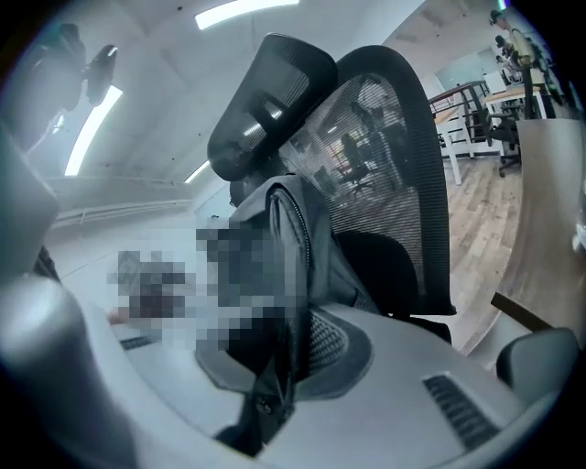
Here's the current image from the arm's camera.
Of the two, the spot at (255, 175) and the spot at (360, 127), the farther is the spot at (255, 175).
In the real scene, the spot at (168, 201) and the spot at (300, 103) are separated by 475.4cm, point to point.
The spot at (300, 103) has a depth from the camera of 19.0cm.
The depth at the spot at (363, 216) is 24.5cm.
Relative to the camera, the spot at (385, 179) sits at a depth of 19.4cm.
Measured from the camera, the spot at (168, 201) is 318.0cm away.
Measured point to point, the spot at (331, 177) and the spot at (385, 179) are 9.5cm apart.
The z-distance from the camera to the spot at (331, 177) is 24.7cm.
